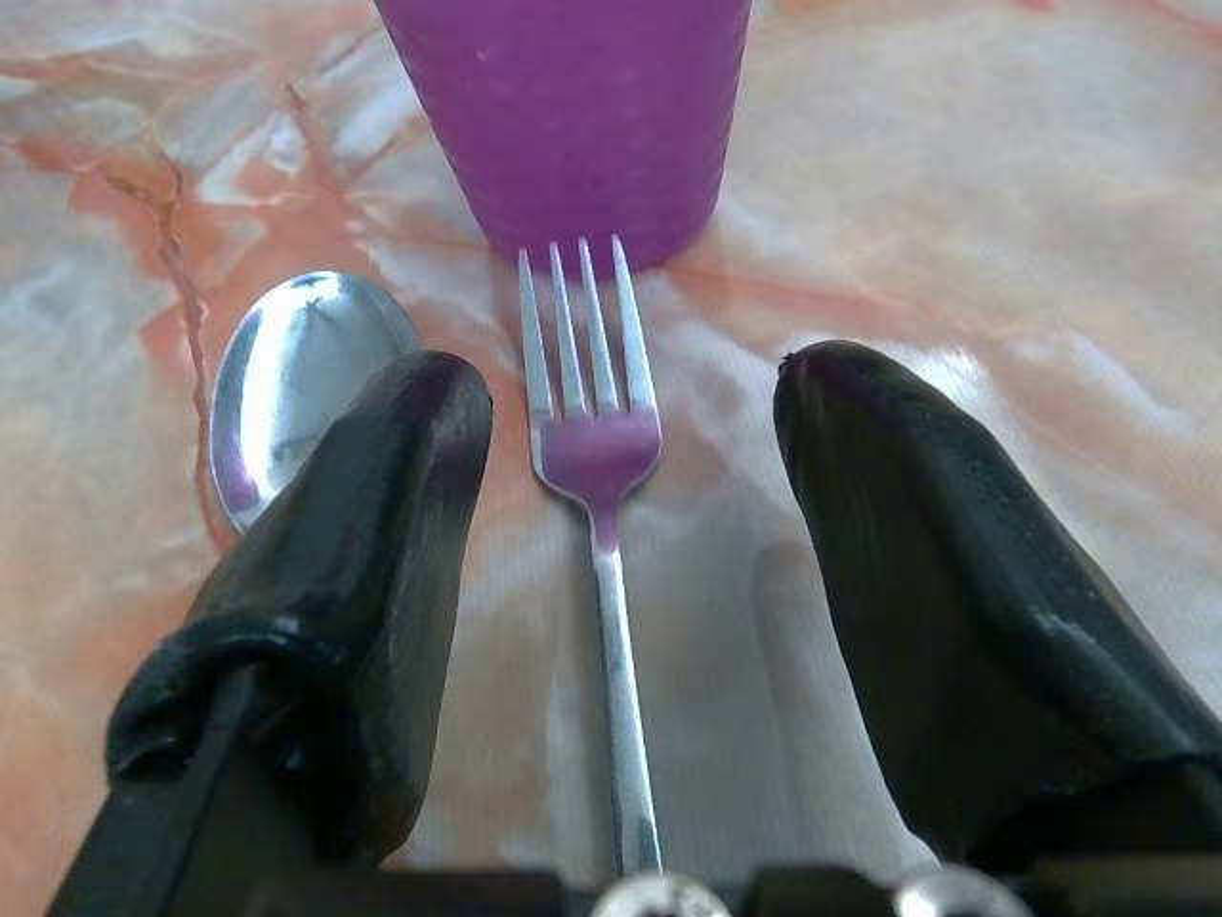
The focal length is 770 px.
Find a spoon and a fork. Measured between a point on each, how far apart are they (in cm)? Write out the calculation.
Spoon: at (298, 392), depth ≈ 13.1 cm
Fork: at (594, 478), depth ≈ 13.2 cm
Difference across the image ≈ 5.2 cm
Depth difference = 13.2 - 13.1 = 0.1 cm
Total distance = √(difference across the image² + depth difference²) = √(5.2² + 0.1²) = 5.2 cm
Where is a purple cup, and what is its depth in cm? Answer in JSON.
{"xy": [568, 119], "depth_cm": 13.0}
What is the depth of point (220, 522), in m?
0.139
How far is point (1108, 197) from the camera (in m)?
0.164
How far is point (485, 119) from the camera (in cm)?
13.5
